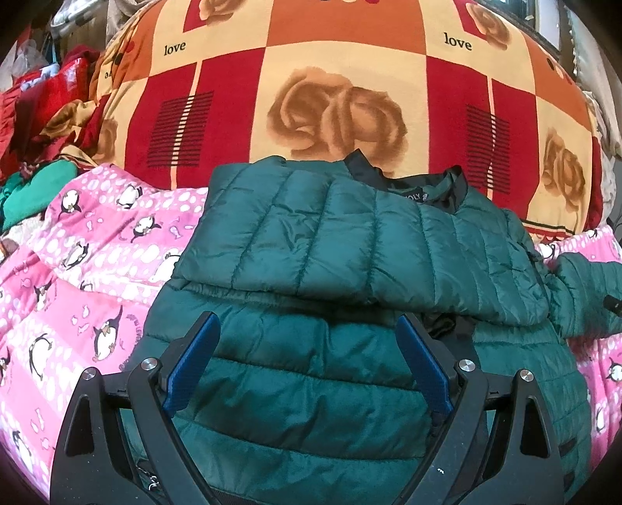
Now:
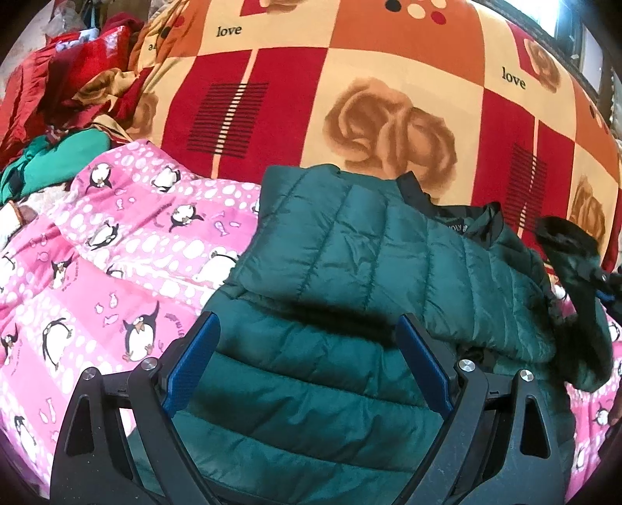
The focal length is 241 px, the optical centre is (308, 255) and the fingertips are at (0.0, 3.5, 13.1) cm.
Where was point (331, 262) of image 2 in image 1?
[264, 243]
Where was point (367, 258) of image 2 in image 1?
[303, 235]
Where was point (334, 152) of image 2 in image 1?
[279, 145]
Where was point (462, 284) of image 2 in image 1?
[416, 248]
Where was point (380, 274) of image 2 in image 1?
[318, 248]
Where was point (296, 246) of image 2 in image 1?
[231, 232]
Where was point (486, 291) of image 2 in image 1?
[448, 253]
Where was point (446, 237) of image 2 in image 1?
[397, 205]
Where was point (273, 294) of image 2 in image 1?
[210, 280]
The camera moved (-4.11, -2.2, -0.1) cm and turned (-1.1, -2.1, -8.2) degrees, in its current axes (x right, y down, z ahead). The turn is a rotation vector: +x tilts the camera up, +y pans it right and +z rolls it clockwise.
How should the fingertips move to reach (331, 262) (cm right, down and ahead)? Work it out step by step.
Match in image 1: (264, 243)
Lens distortion: small
Without the rotation = (264, 243) rotated by (1.1, 2.1, 8.2) degrees = (275, 233)
Parallax in x = 275 - 331 = -56 px
Pixels from centre = 275 - 308 = -33 px
Depth = (focal length × move right - pixels from centre × move ahead) / parallax = (241 × (-4.11) - (-33) × (-0.1)) / (-56) = (-990.51 - 3.3) / (-56) = -993.81 / (-56) = 17.7 cm
Right of the camera = (x - centre x) × depth / focal length = (331 - 308) × 17.7 / 241 = 1.7 cm
Down from the camera = (y - centre y) × depth / focal length = (262 - 255) × 17.7 / 241 = 0.5 cm
Offset = (right, down, depth) - fingertips = (1.7, 0.5, 17.7) - (0.0, 3.5, 13.1) = (1.7, -3.0, 4.6) cm
Is that point where the fingertips would close? no
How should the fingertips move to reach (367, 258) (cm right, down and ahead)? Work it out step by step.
Match in image 1: (303, 235)
Lens distortion: small
Without the rotation = (303, 235) rotated by (1.1, 2.1, 8.2) degrees = (315, 230)
Parallax in x = 315 - 367 = -52 px
Pixels from centre = 315 - 308 = 7 px
Depth = (focal length × move right - pixels from centre × move ahead) / parallax = (241 × (-4.11) - 7 × (-0.1)) / (-52) = (-990.51 - (-0.7)) / (-52) = -989.81 / (-52) = 19.0 cm
Right of the camera = (x - centre x) × depth / focal length = (367 - 308) × 19.0 / 241 = 4.7 cm
Down from the camera = (y - centre y) × depth / focal length = (258 - 255) × 19.0 / 241 = 0.2 cm
Offset = (right, down, depth) - fingertips = (4.7, 0.2, 19.0) - (0.0, 3.5, 13.1) = (4.7, -3.3, 5.9) cm
Is that point where the fingertips would close? no
